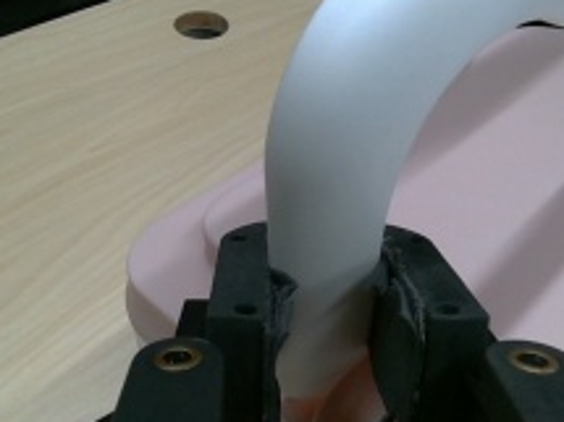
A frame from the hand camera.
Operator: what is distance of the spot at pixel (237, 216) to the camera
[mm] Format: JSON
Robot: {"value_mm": 144}
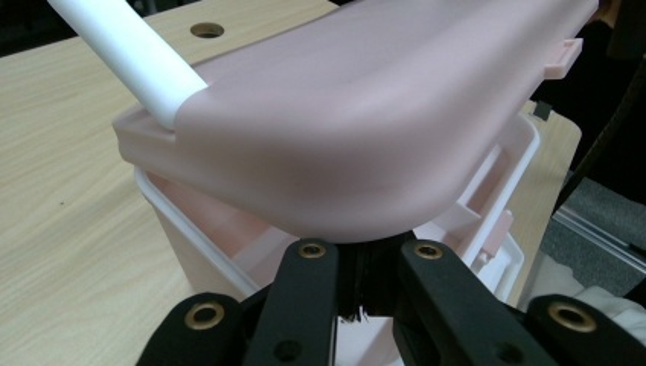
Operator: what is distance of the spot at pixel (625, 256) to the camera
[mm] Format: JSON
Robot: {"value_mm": 1195}
